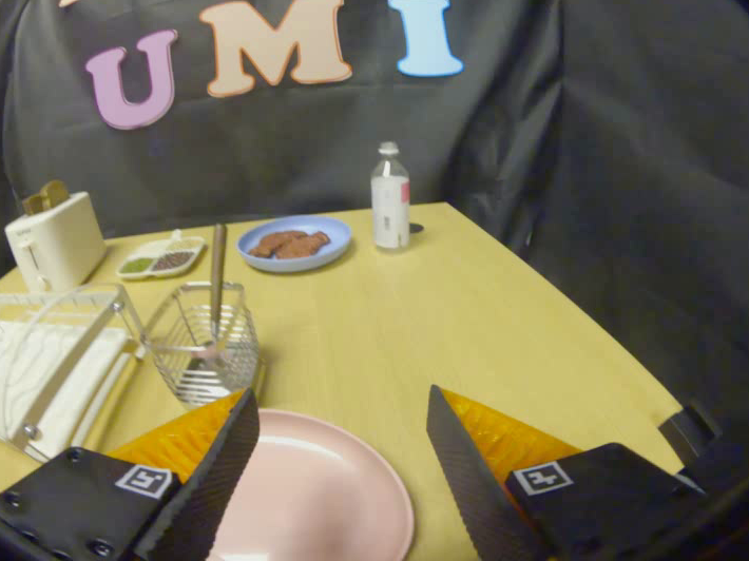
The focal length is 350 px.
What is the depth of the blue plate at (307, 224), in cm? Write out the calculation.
Physical size: about 20.6 cm
Edge pixels: (239, 250), (350, 238)
Size in the image = sqrt((350 - 239)^2 + (250 - 238)^2) = 112 px
Distance = focal length * physical size / size in the image = 350 * 20.6 / 112 = 64.4 cm
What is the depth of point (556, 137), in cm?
80.6
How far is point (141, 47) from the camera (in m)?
0.61
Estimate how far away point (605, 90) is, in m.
0.59
